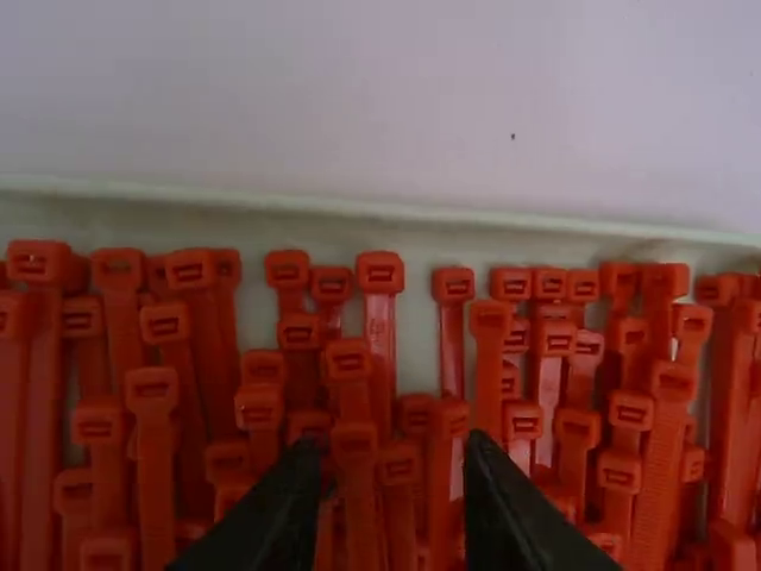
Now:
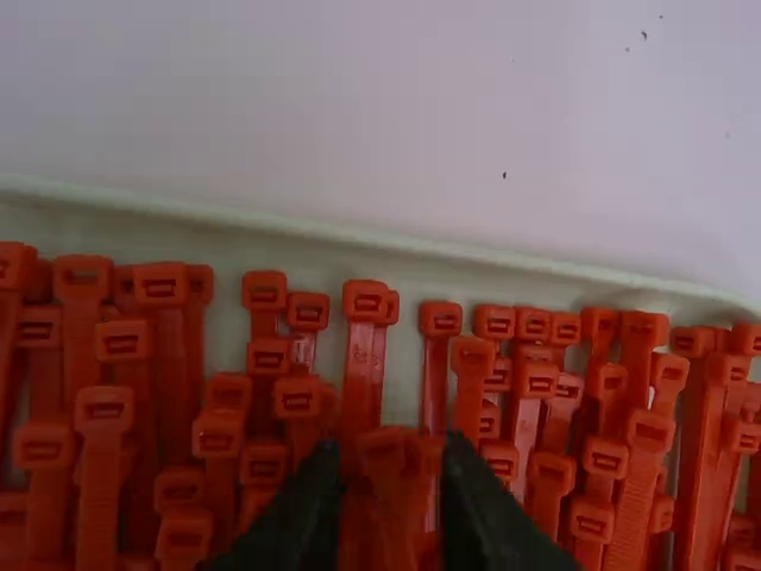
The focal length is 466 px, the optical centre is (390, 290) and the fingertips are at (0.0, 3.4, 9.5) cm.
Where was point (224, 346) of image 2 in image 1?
[256, 323]
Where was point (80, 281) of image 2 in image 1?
[115, 272]
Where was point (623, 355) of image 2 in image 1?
[644, 308]
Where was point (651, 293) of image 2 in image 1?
[670, 244]
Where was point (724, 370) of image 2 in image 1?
[752, 317]
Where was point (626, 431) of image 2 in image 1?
[649, 383]
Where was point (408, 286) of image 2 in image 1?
[420, 253]
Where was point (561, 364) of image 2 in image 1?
[581, 321]
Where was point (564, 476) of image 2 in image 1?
[589, 430]
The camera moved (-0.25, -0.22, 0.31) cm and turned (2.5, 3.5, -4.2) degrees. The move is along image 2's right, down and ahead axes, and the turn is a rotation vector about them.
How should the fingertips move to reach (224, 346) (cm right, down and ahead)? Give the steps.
Same point in image 1: (256, 323)
Lens distortion: small, but the shift is too small to rely on once the turn is undone
Estimated depth ≈ 9.8 cm
Right of the camera = (x - centre x) · depth / focal length = (224 - 390) · 9.8 / 466 = -3.5 cm
Down from the camera = (y - centre y) · depth / focal length = (346 - 290) · 9.8 / 466 = 1.2 cm
Offset = (right, down, depth) - fingertips = (-3.5, 1.2, 9.8) - (0.0, 3.4, 9.5) = (-3.5, -2.2, 0.3) cm
Between the fingers? no
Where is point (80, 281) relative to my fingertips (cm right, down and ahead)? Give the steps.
Same point in image 1: (115, 272)
Lens distortion: small
Corrected for the turn = (115, 272) rotated by (-2.5, -3.5, 4.2) degrees = (77, 270)
Shift in y = 270 - 281 = -11 px
Pixels from centre = 270 - 290 = -20 px
Depth = (focal length · move down - pixels from centre · move ahead) / shift = (466 · (-0.22) - (-20) · 0.31) / (-11) = (-102.52 - (-6.2)) / (-11) = -96.32 / (-11) = 8.8 cm
Right of the camera = (x - centre x) · depth / focal length = (80 - 390) · 8.8 / 466 = -5.9 cm
Down from the camera = (y - centre y) · depth / focal length = (281 - 290) · 8.8 / 466 = -0.2 cm
Offset = (right, down, depth) - fingertips = (-5.9, -0.2, 8.8) - (0.0, 3.4, 9.5) = (-5.9, -3.6, -0.7) cm
Between the fingers? no
